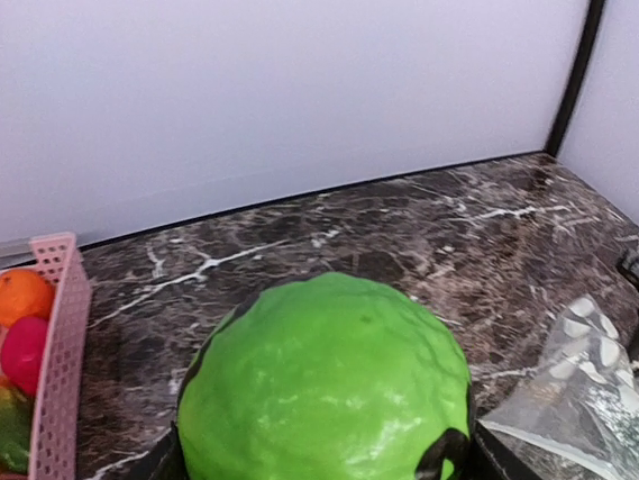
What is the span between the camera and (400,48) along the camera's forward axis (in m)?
0.508

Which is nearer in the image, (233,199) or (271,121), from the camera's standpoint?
(271,121)

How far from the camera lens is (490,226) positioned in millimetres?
543

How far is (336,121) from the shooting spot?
54.7 cm

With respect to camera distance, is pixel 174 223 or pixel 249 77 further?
pixel 174 223

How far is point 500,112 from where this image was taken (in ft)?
2.208

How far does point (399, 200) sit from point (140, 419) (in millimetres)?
455

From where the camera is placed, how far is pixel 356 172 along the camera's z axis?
62.2 centimetres

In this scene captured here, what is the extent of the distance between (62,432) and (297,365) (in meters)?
0.315

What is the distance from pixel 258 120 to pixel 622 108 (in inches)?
29.41

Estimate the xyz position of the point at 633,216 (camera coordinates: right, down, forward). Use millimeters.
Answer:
(688, -53, 647)

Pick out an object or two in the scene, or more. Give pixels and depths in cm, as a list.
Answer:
- magenta ball (25, 353): 26.6 cm
- pink slotted basket (64, 342): 30.2 cm
- fruit (322, 415): 6.7 cm
- orange ball (19, 297): 31.9 cm

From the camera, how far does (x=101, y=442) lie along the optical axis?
0.280 metres

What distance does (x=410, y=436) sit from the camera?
67mm

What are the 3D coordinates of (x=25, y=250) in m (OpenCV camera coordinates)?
(-0.337, 0.011, 0.352)

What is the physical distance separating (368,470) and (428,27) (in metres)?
0.587

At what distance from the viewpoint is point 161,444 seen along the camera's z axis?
8.3 centimetres

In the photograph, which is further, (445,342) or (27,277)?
(27,277)
